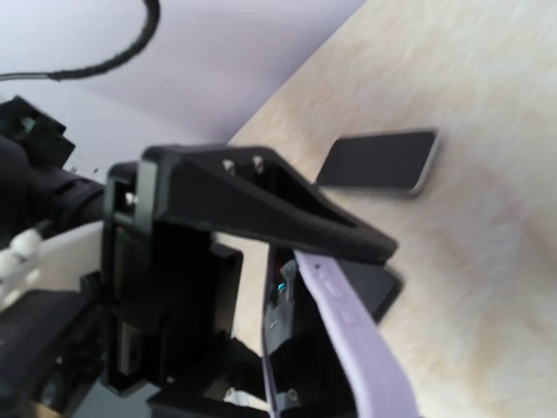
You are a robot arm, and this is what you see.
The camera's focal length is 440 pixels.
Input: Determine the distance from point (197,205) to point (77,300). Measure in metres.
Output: 0.048
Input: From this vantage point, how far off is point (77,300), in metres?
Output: 0.127
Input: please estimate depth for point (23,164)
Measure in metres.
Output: 0.193
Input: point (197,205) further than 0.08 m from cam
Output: yes
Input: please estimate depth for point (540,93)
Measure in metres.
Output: 0.341
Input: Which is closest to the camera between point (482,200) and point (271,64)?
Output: point (482,200)
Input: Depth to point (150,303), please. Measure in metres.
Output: 0.163
